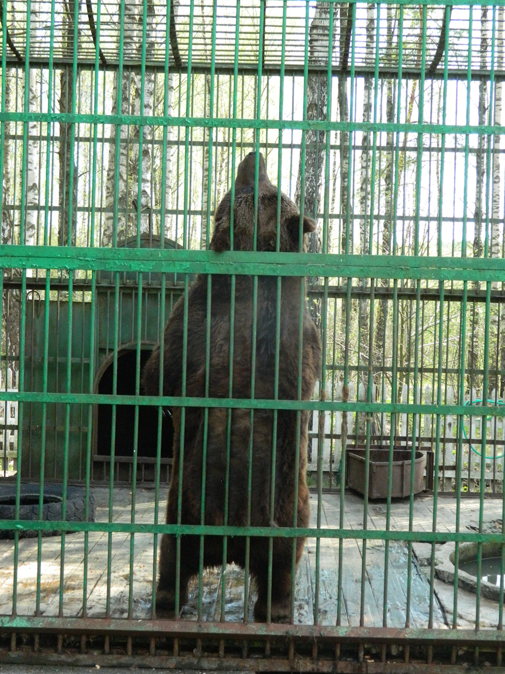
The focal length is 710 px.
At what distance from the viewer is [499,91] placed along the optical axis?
1331 cm

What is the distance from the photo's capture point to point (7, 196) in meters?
11.5

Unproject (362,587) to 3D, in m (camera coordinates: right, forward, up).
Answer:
(0.59, 3.84, -1.36)

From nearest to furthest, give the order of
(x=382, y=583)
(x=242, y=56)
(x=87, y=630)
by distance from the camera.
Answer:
(x=87, y=630) < (x=382, y=583) < (x=242, y=56)

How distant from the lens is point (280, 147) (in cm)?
380

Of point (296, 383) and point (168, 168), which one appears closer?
point (296, 383)

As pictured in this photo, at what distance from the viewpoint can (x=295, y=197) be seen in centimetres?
1166

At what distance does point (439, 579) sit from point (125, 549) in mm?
2517

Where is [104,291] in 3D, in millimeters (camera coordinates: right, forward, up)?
(-1788, 8562, 543)

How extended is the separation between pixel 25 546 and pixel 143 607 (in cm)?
184

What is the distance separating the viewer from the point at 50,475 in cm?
867

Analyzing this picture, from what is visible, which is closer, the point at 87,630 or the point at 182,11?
the point at 87,630

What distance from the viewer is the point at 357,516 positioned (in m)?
7.33

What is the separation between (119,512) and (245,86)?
16855mm

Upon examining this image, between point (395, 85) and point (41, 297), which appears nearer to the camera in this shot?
point (41, 297)

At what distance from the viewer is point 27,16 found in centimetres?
466

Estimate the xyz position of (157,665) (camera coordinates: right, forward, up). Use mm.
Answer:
(-523, 3904, -1806)

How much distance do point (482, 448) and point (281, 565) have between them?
135 cm

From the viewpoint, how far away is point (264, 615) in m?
4.18

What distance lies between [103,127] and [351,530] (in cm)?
410

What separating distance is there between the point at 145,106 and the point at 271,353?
34.2ft

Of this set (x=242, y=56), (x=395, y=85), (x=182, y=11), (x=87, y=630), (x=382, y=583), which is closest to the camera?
(x=87, y=630)

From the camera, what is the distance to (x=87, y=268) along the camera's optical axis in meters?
3.96
